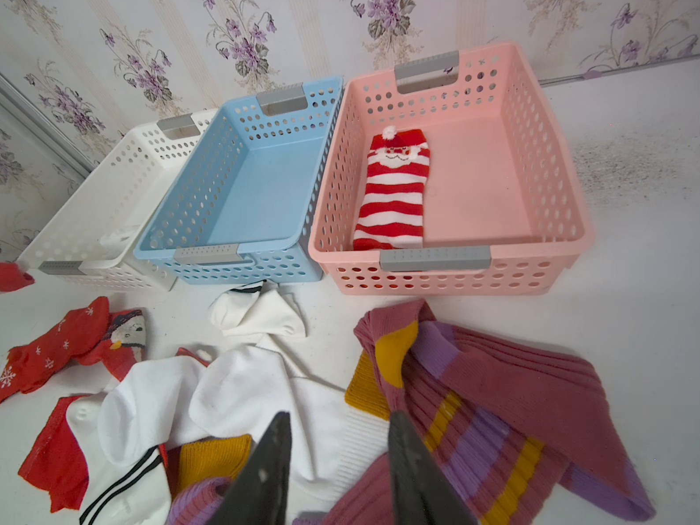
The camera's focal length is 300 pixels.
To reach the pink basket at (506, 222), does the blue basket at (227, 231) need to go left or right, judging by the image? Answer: Right.
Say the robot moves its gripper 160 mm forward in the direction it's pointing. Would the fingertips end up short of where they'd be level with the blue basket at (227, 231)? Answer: Yes.
